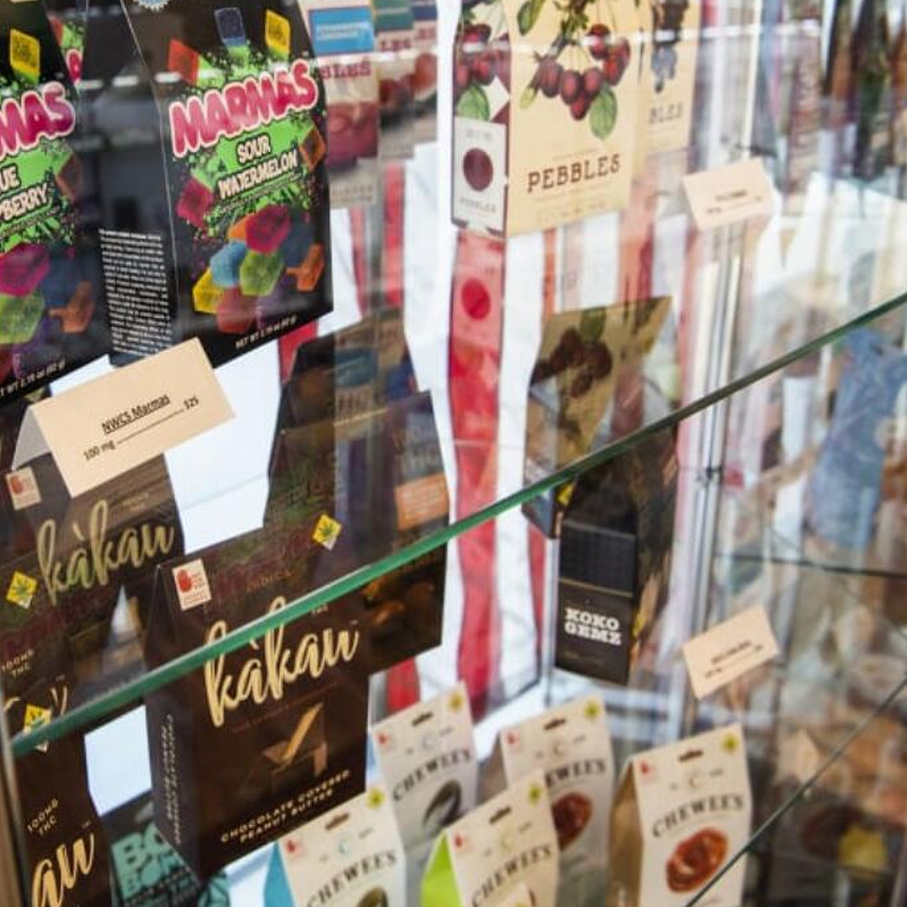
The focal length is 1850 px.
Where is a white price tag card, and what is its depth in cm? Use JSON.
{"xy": [126, 416], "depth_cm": 63.2}
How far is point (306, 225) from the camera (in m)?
0.752
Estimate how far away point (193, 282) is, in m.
0.703
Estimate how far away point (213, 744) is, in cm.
70.5
